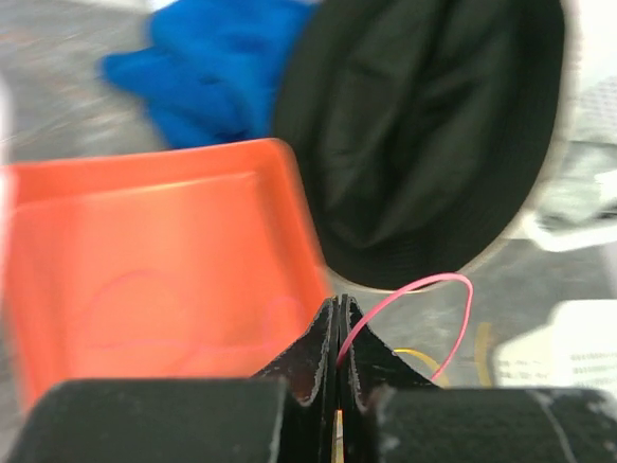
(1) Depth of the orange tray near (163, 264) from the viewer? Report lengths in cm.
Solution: 30.3 centimetres or so.
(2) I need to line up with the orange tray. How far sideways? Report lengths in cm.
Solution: 13.1 centimetres to the left to line up with the orange tray.
